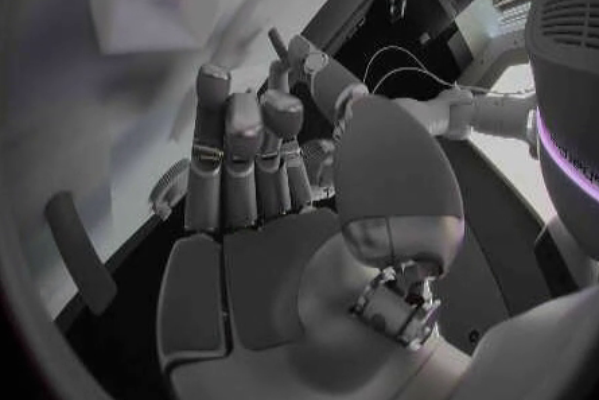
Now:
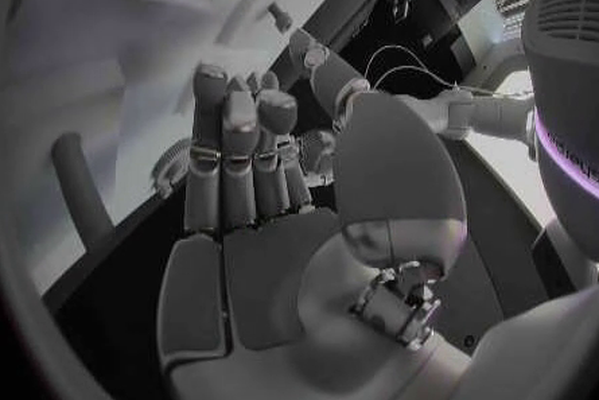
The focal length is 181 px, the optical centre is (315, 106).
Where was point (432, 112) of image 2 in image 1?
[432, 114]
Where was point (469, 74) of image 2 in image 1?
[466, 69]
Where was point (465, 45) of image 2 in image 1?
[462, 40]
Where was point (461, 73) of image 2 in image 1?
[458, 68]
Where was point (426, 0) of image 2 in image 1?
out of view
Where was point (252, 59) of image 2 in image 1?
[248, 75]
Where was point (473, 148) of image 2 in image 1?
[474, 146]
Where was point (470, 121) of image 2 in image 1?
[471, 121]
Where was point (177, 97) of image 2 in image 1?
[170, 123]
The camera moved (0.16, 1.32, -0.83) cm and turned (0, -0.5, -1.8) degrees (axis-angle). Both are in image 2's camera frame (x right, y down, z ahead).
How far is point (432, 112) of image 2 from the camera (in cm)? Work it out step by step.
In image 1: (432, 114)
Lens distortion: too large to triangulate
Depth: about 41.6 cm
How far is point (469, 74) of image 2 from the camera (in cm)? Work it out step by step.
In image 1: (466, 69)
Lens distortion: too large to triangulate
Depth: about 212.6 cm
